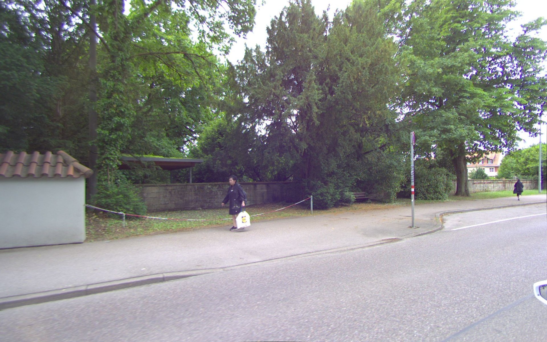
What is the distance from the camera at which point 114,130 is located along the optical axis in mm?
9919

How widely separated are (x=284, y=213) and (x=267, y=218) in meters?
1.18

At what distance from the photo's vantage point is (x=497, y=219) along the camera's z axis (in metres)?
10.3

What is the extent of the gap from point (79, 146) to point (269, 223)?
25.9 ft

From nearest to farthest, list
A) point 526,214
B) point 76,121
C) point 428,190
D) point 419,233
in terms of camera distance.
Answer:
point 419,233 < point 526,214 < point 76,121 < point 428,190

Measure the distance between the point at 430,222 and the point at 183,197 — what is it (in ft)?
34.7

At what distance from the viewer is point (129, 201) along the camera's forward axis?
9720 millimetres

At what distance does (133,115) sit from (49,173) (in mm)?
5251

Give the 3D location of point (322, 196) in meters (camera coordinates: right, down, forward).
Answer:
(2.22, 1.06, 13.25)

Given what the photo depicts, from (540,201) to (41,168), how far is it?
2626 centimetres

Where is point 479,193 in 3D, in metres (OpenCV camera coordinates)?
(17.45, 1.68, 24.05)

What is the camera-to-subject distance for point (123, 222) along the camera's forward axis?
8.65 meters

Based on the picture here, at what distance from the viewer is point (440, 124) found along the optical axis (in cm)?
1610

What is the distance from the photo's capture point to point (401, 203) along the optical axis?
16048mm

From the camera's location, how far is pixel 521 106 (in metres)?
20.3

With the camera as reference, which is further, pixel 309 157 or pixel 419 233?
pixel 309 157

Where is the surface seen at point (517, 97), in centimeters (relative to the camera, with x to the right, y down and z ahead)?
(1578, -476, 1831)

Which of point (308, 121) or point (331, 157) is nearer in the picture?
point (308, 121)

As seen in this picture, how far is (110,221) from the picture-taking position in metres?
8.51

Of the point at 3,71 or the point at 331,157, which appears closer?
the point at 3,71

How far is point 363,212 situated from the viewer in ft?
39.2

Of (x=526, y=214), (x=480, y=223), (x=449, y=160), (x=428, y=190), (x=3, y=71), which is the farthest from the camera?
(x=449, y=160)

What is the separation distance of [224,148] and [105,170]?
668cm
